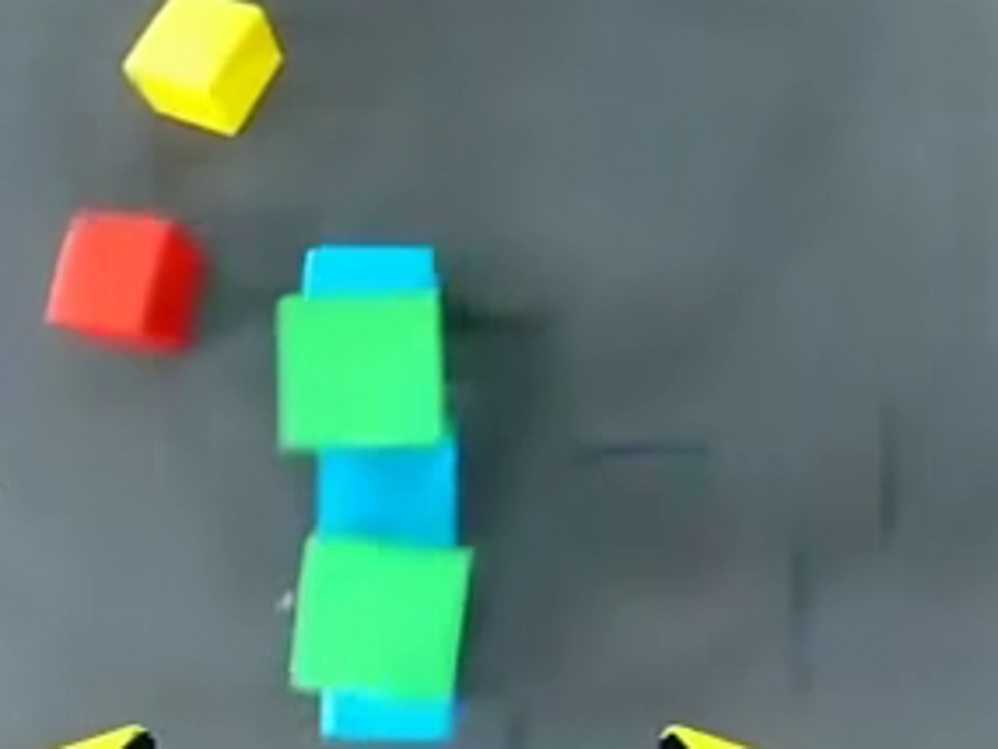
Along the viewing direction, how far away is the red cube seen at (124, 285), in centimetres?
17.0
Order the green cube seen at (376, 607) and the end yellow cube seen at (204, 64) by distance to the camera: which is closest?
green cube
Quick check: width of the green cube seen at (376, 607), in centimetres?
3.1
